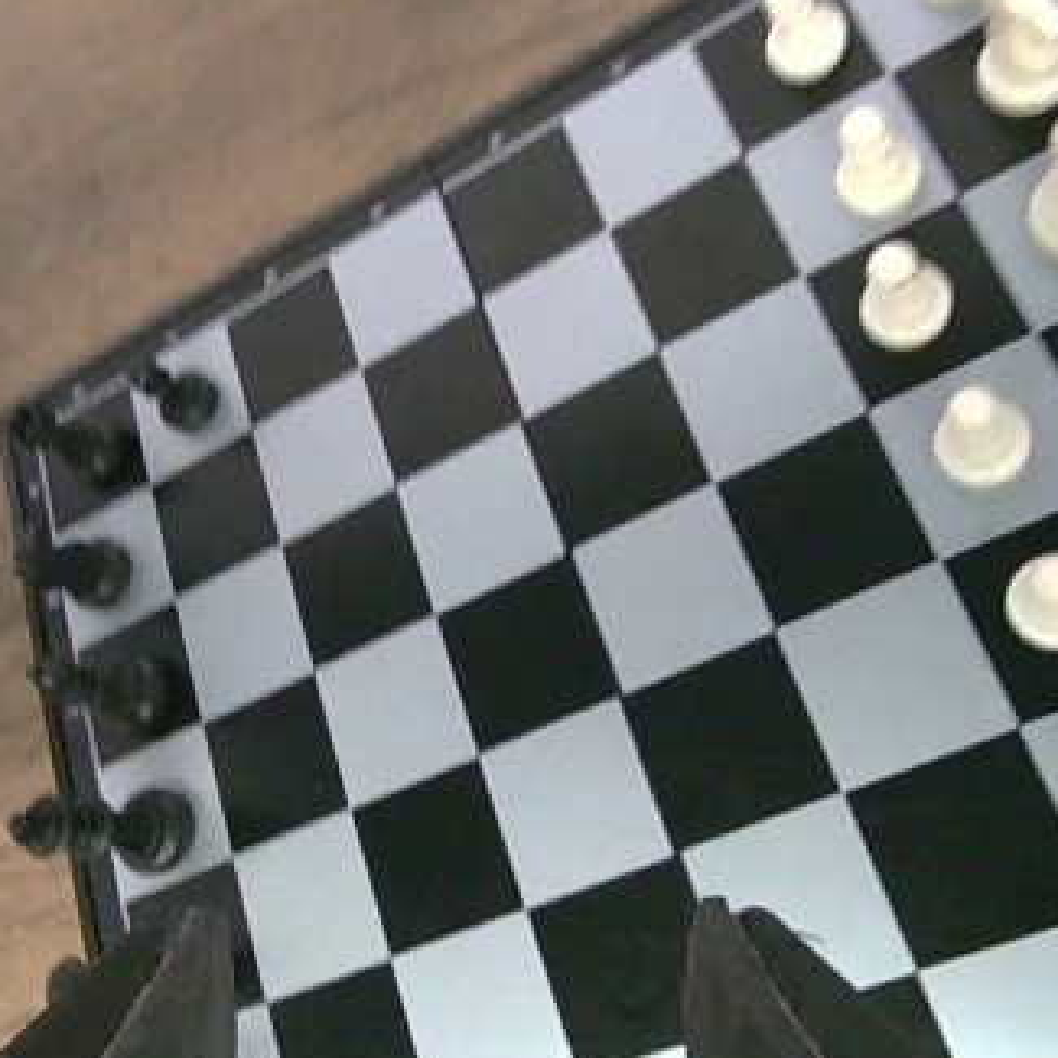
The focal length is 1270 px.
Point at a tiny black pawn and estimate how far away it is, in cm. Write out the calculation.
Position in the image: (187, 395)
Endpoints: (149, 362), (209, 422)
Size in the image = sqrt((209 - 149)^2 + (422 - 362)^2) = 85 px
True size: about 2.1 cm
Distance = focal length * true size / size in the image = 1270 * 2.1 / 85 = 31.4 cm
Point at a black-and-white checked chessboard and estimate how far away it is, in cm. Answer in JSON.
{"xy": [568, 584], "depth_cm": 25.7}
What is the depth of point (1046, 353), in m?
0.224
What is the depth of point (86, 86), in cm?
39.0
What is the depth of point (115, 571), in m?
0.308
